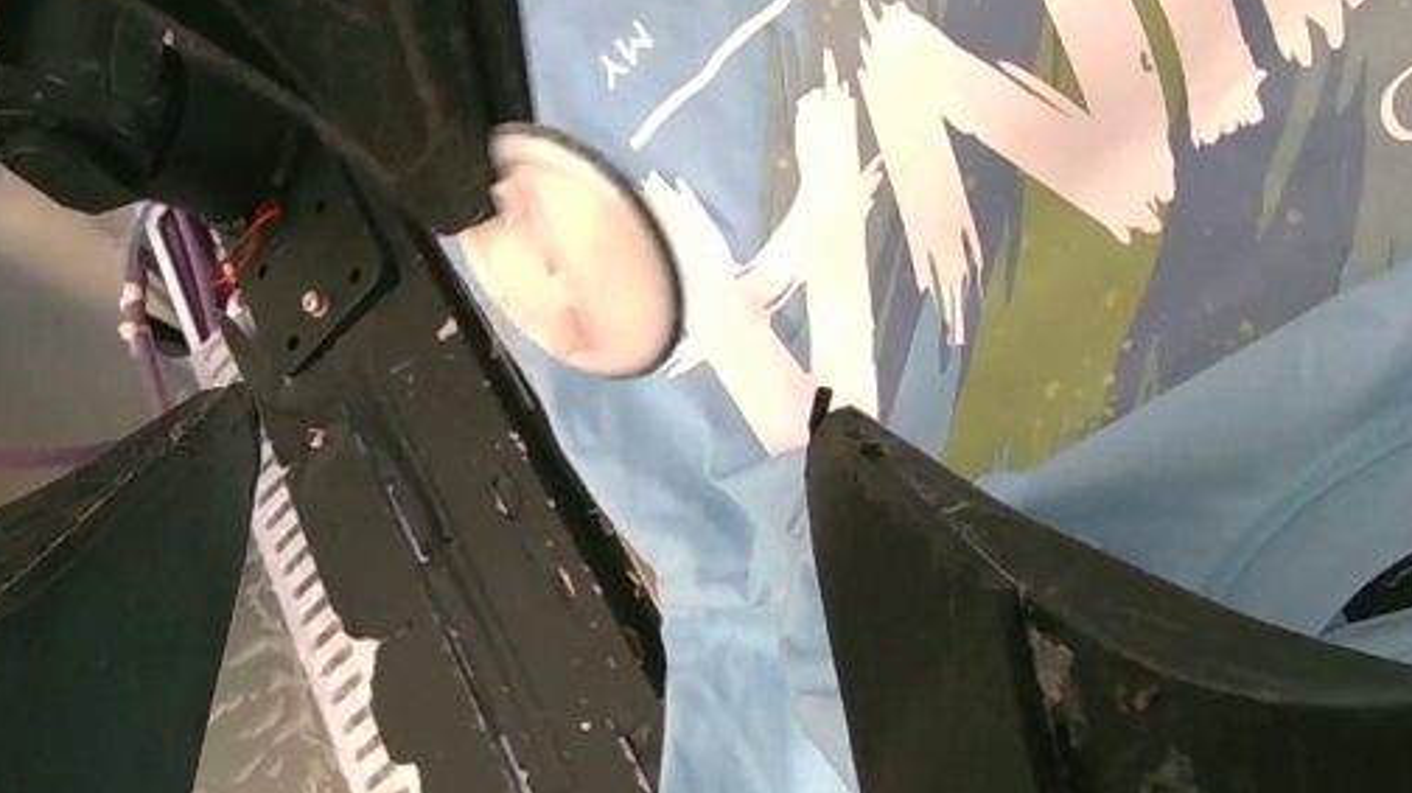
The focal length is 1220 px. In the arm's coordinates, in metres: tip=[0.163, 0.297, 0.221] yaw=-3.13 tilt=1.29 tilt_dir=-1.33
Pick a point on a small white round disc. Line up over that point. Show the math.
Small white round disc: at (572, 259)
Going straight down, the gripper lands at: (1011, 556)
Error right in the picture ≈ -0.006 m
Error up in the picture ≈ 0.028 m
Picture right, in the arm's axes = (cos(yaw), sin(yaw)) = (cos(-3.13), sin(-3.13)) = (-1.000, -0.012)
Picture up, in the arm's axes = (-sin(yaw), cos(yaw)) = (0.012, -1.000)
Move = error right × picture right + error up × picture up = -0.006 × (-1.000, -0.012) + 0.028 × (0.012, -1.000) = (0.006, -0.028) m
Goal = tip + move = (0.163, 0.297) + (0.006, -0.028) = (0.169, 0.269) m
Length of the move = √(0.006² + (-0.028)²) = 0.029 m
Lined up to begin with (within 0.02 m)? 0.029 ≥ 0.02, so no
